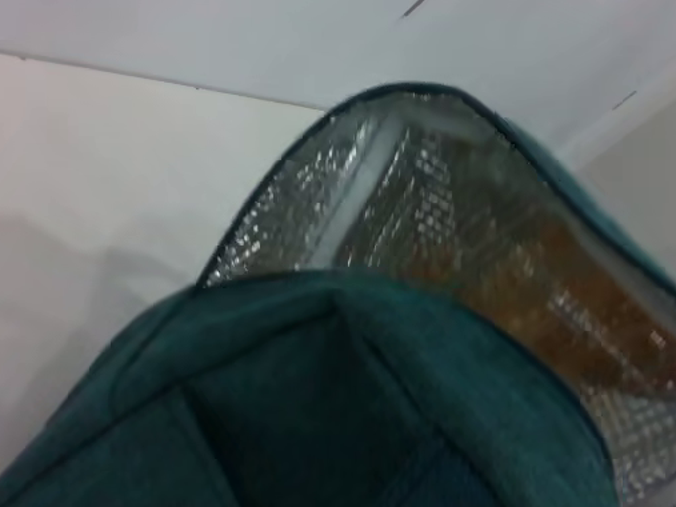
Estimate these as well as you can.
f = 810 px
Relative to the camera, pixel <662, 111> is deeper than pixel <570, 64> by 58.7 centimeters.
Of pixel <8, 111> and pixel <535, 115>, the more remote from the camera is pixel <535, 115>.
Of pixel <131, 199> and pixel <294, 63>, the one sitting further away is pixel <294, 63>.
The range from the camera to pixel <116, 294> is 36.5 centimeters.
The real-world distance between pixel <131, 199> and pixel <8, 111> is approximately 6.8 centimeters.
